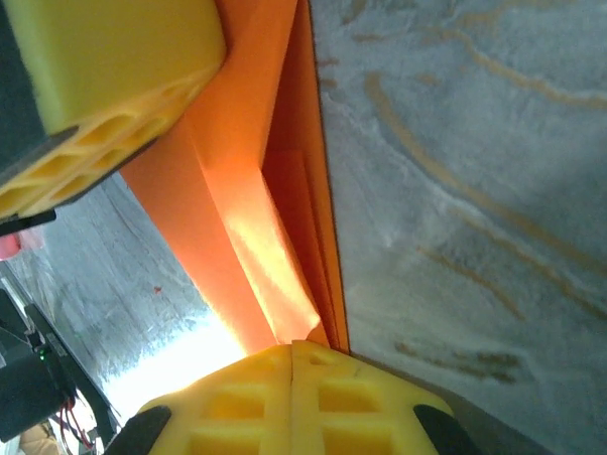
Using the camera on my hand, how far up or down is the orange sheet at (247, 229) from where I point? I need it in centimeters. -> 2.7 cm up.
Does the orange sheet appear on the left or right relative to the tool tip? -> Left.
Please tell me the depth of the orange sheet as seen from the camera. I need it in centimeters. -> 9.6 cm.
